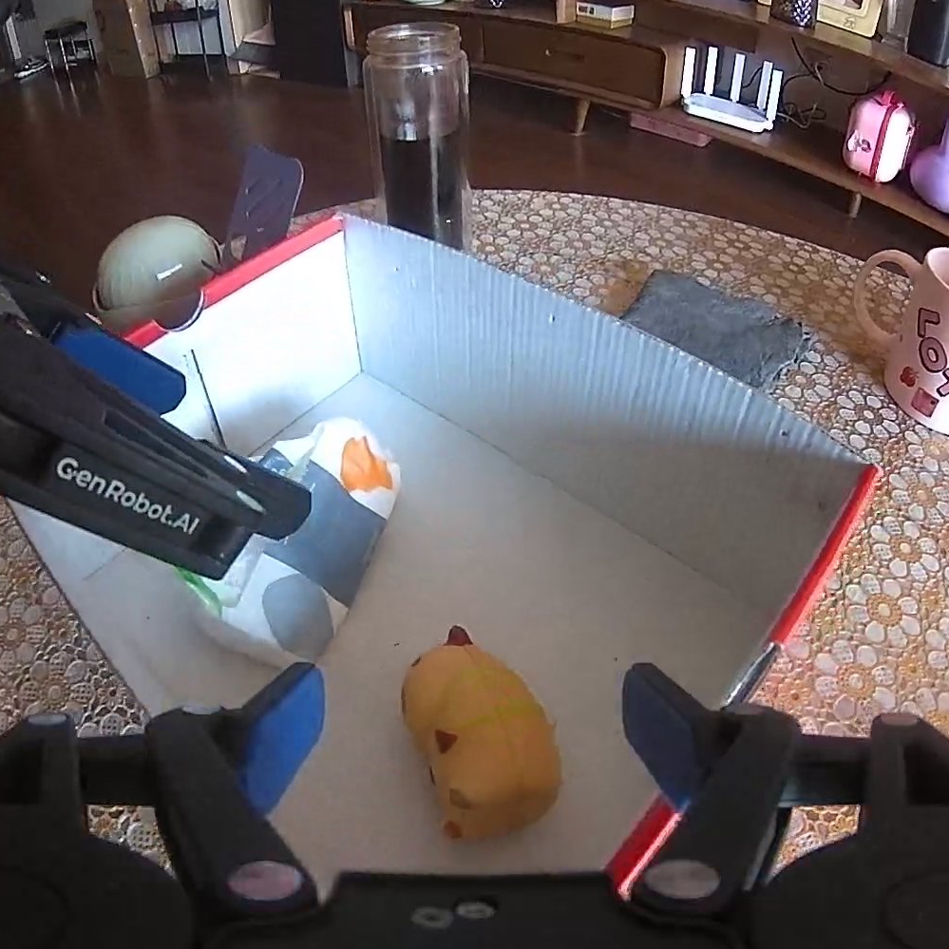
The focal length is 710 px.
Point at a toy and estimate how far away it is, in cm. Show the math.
Position in the image: (483, 735)
Opposite edges: (420, 751), (542, 708)
Size in pixels = sqrt((542 - 420)^2 + (751 - 708)^2) = 129 px
Actual size: about 4.4 cm
Distance from the camera = focal length * actual size / size in pixels = 710 * 4.4 / 129 = 24.2 cm
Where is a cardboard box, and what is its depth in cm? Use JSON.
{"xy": [124, 32], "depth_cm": 243.4}
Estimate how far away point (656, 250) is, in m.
0.50
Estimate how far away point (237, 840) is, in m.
0.06
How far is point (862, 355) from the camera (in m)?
0.42
